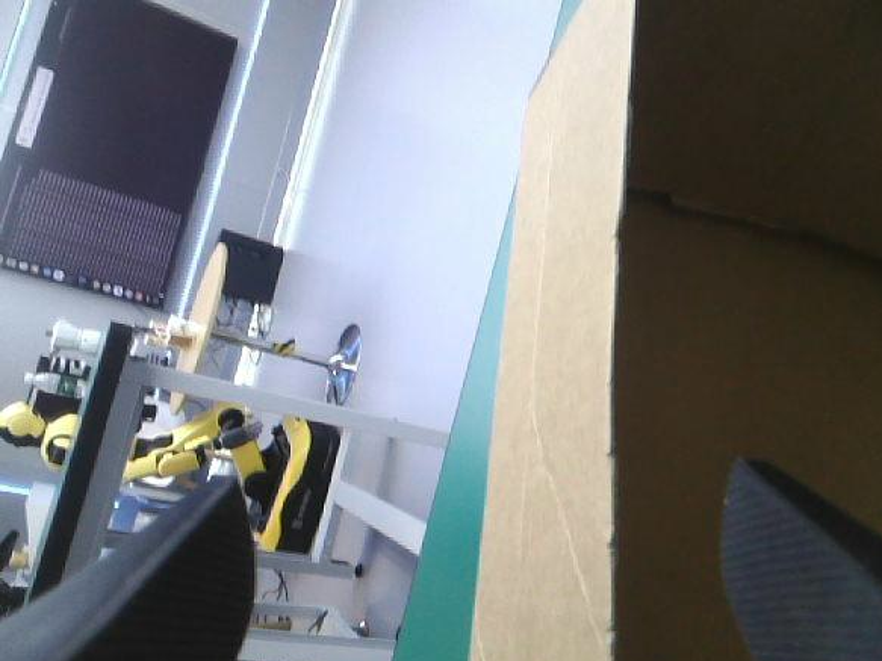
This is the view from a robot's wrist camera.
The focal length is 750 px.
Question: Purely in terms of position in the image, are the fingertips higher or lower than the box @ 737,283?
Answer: Lower

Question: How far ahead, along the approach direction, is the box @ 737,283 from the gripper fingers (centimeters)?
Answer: Approximately 17.8 centimeters

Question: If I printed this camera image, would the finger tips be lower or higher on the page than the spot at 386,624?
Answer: Higher

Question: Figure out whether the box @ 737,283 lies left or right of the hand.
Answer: Right

